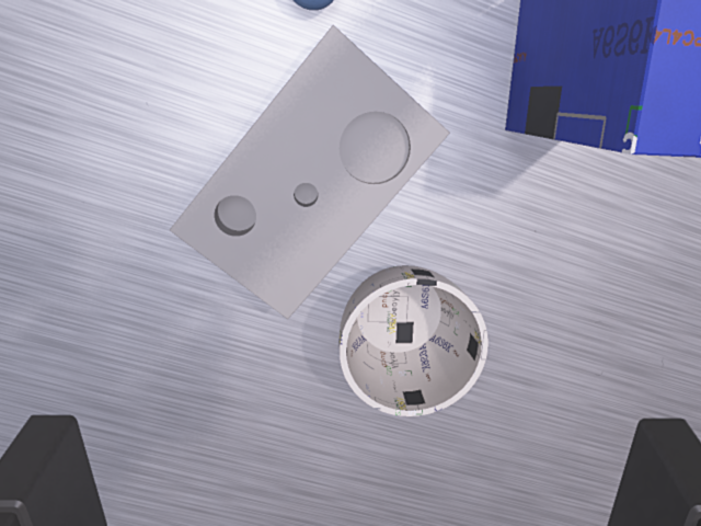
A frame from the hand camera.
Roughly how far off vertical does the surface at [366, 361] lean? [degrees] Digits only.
15
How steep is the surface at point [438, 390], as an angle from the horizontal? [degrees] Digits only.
87
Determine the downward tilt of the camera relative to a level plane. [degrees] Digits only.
73
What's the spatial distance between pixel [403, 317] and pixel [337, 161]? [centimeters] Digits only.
11
